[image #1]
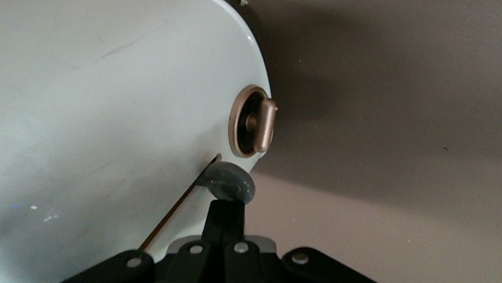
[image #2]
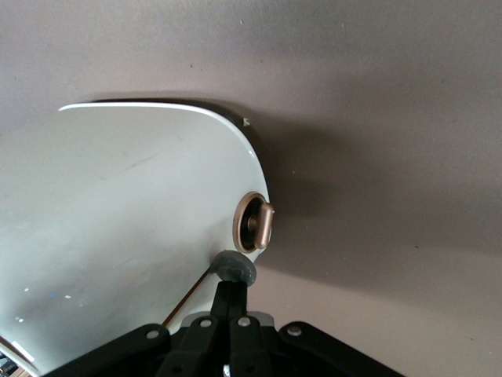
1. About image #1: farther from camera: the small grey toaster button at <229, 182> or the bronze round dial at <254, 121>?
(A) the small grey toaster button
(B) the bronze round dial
B
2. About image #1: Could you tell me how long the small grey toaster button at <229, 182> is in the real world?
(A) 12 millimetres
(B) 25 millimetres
B
